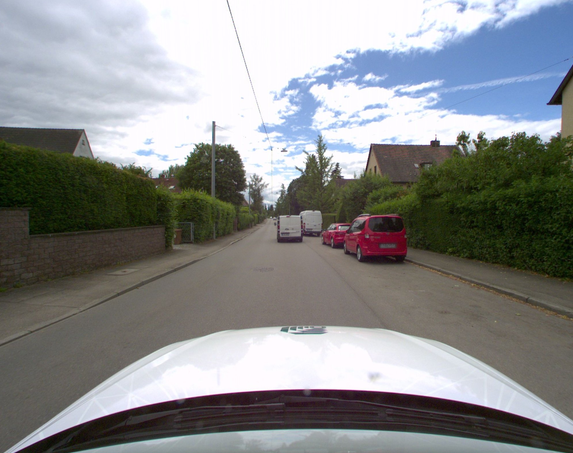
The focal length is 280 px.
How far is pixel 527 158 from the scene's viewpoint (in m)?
6.95

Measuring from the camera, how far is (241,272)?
8205 millimetres

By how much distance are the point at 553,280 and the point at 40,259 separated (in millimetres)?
11876

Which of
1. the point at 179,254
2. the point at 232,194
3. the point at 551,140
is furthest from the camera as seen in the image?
the point at 232,194

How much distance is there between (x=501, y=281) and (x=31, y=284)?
10.5 m

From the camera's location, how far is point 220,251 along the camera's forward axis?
15.0 meters

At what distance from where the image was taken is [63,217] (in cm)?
788

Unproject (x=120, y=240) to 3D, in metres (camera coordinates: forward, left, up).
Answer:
(9.91, 5.69, -0.47)

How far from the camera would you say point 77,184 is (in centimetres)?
815

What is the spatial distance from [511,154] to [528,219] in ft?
6.16

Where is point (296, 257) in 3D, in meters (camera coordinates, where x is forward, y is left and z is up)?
(11.47, -0.46, -1.24)

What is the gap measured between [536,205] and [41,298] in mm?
10948

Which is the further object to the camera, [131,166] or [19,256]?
[131,166]

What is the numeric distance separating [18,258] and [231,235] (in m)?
20.8

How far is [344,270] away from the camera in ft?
27.1

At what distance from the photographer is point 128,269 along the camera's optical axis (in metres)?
8.74

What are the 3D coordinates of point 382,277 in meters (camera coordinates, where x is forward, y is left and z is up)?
(7.24, -2.56, -1.31)

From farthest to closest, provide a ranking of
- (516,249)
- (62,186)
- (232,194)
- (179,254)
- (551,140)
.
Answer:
(232,194)
(179,254)
(62,186)
(516,249)
(551,140)

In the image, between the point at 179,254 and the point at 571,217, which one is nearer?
the point at 571,217

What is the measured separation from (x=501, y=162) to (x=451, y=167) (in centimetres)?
217

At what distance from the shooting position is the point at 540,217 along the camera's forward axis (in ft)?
20.5

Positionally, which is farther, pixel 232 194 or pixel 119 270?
pixel 232 194

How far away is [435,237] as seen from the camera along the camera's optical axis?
37.0 feet
